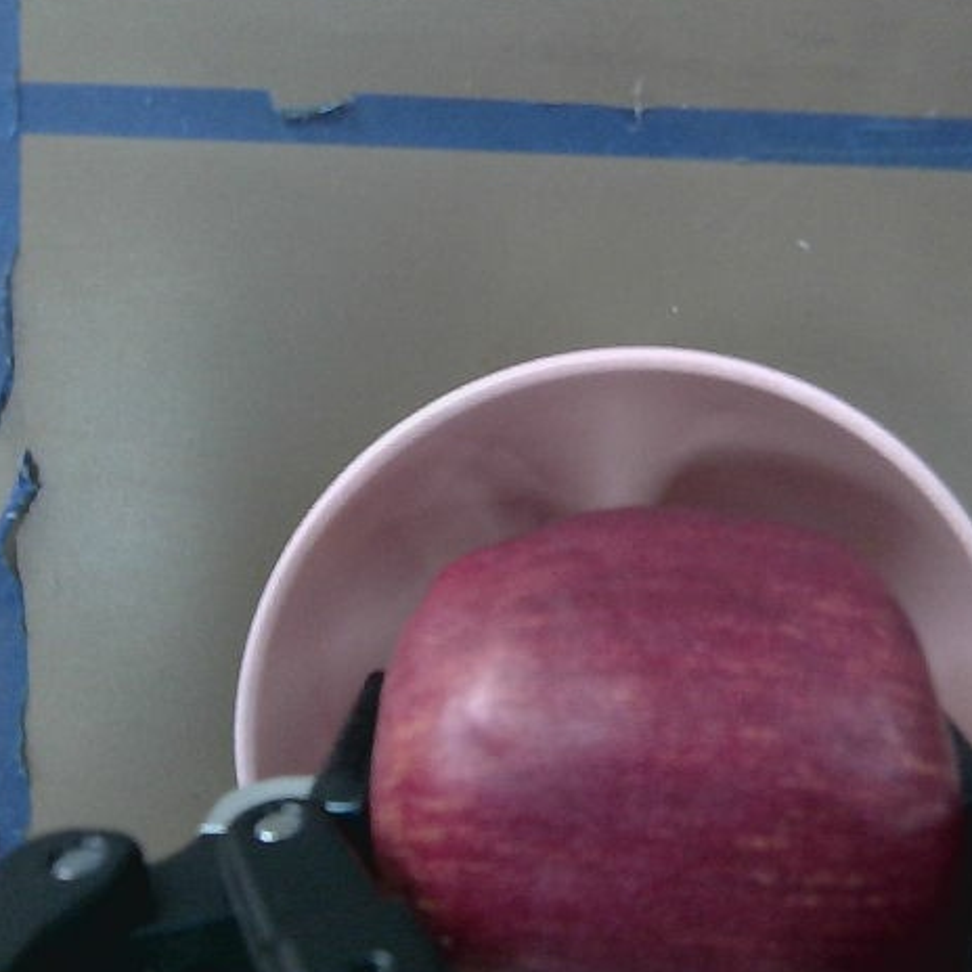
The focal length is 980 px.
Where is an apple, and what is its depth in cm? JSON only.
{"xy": [663, 759], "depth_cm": 10.2}
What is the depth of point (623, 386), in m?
0.150
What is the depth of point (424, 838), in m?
0.103
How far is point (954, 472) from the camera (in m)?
0.196
